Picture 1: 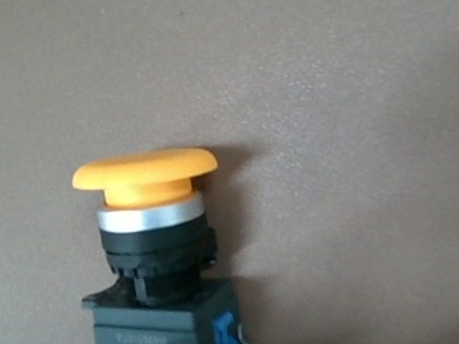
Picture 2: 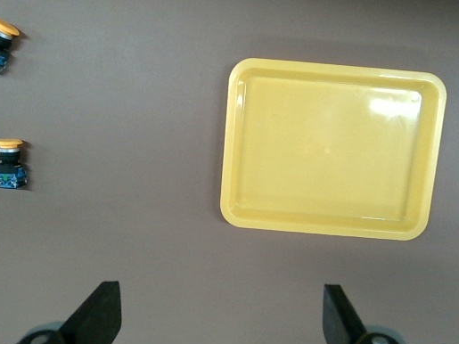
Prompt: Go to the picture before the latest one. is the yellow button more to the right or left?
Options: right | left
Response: left

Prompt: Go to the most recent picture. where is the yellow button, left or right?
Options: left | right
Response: left

